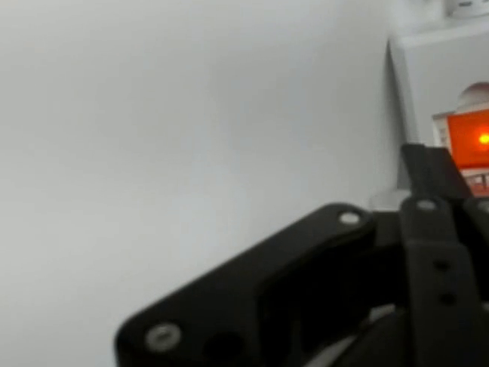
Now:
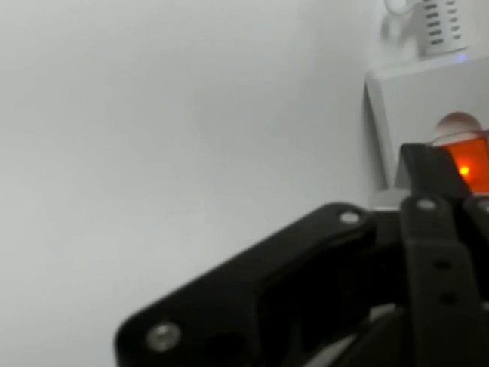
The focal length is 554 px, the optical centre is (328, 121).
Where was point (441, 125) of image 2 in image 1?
[465, 94]
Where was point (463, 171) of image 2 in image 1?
[485, 140]
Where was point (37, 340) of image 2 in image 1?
[67, 281]
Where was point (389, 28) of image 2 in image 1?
out of view
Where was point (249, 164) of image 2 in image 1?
[269, 122]
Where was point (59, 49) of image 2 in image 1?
[77, 1]
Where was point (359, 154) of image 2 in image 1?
[379, 114]
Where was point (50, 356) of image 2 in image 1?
[79, 295]
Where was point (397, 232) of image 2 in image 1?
on the gripper
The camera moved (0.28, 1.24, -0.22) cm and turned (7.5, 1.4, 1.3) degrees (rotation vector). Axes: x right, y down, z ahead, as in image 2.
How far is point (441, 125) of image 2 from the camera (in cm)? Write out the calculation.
Same point in image 1: (465, 94)
Lens distortion: small
Without the rotation = (465, 94) rotated by (-7.5, -1.4, -1.3) degrees = (451, 164)
Parallax in y = 164 - 125 = 39 px
Pixels from centre = 164 - 121 = 43 px
Depth = (focal length * move down - pixels from centre * move ahead) / parallax = (554 * 1.24 - 43 * (-0.22)) / 39 = (686.96 - (-9.46)) / 39 = 696.42 / 39 = 17.9 cm
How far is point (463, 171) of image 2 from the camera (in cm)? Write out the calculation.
Same point in image 1: (485, 140)
Lens distortion: small
Without the rotation = (485, 140) rotated by (-7.5, -1.4, -1.3) degrees = (474, 210)
Parallax in y = 210 - 171 = 39 px
Pixels from centre = 210 - 121 = 89 px
Depth = (focal length * move down - pixels from centre * move ahead) / parallax = (554 * 1.24 - 89 * (-0.22)) / 39 = (686.96 - (-19.58)) / 39 = 706.54 / 39 = 18.1 cm
